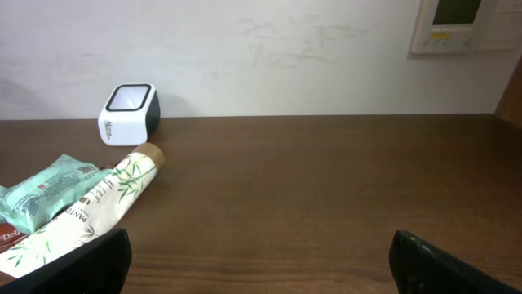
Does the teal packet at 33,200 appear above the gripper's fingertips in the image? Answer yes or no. Yes.
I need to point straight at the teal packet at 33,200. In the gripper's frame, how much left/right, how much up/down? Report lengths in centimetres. Go 24.6 centimetres to the left and 10.1 centimetres down.
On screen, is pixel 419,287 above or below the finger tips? Pixel 419,287 appears below the finger tips in the picture.
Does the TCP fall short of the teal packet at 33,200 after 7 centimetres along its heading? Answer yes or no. yes
